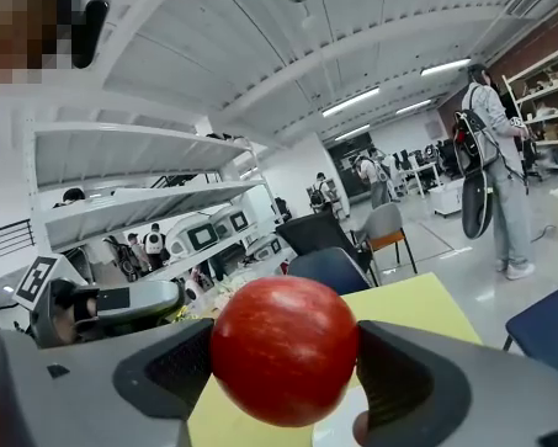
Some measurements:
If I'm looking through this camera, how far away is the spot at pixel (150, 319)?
146 millimeters

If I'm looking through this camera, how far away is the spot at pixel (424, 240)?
2015 millimeters

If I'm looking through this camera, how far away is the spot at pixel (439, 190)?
2334 millimeters

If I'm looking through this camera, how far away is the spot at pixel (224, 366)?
64 millimeters

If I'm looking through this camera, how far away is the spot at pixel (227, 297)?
472 millimeters

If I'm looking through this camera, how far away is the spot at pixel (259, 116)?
3380 millimeters

